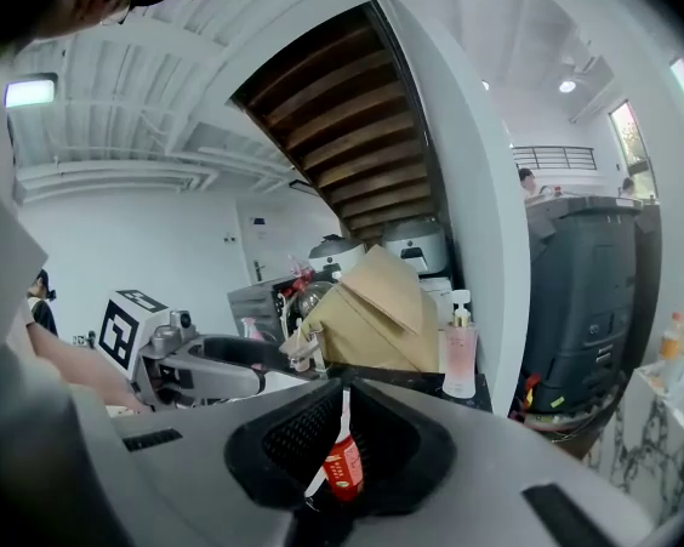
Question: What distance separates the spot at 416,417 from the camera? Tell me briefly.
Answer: About 0.06m.

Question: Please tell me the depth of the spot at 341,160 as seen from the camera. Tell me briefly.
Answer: 1.75m, roughly.

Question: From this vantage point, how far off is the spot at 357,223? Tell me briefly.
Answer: 2.56m from the camera.

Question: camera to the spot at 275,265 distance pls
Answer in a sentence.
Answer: I'd say 3.03m.

